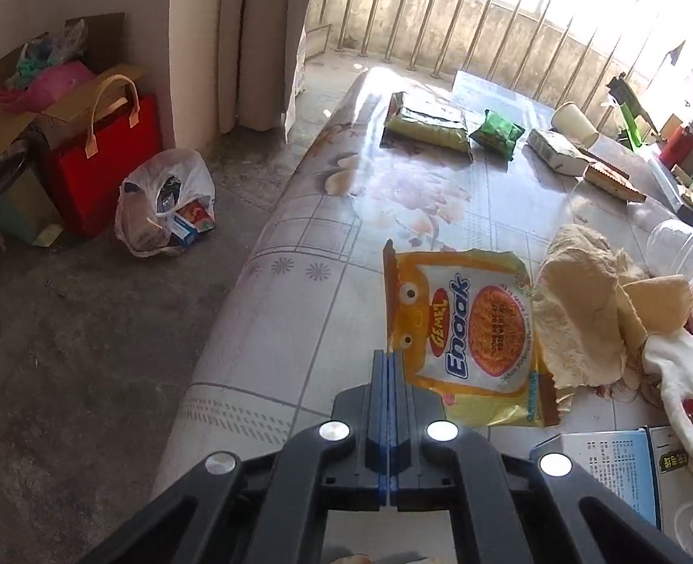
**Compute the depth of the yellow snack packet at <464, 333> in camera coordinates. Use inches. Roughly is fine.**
Estimated at 6 inches.

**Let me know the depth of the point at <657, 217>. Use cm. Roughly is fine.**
That's 37 centimetres.

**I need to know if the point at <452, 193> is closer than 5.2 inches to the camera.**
no

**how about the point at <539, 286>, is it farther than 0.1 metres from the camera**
yes

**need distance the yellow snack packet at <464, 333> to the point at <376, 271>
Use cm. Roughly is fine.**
About 10 centimetres apart.

